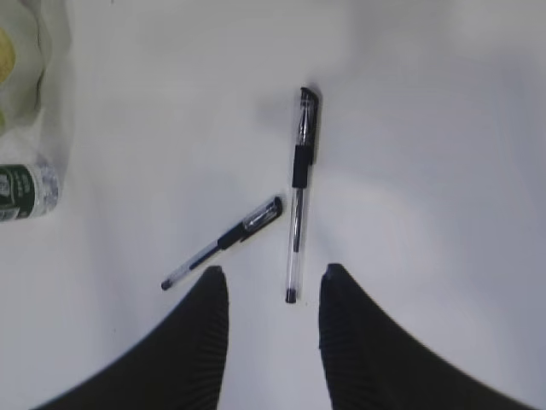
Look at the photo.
Question: The distance from the gripper fingertips to the pen seen at (270, 211) is what?
Answer: 0.182 m

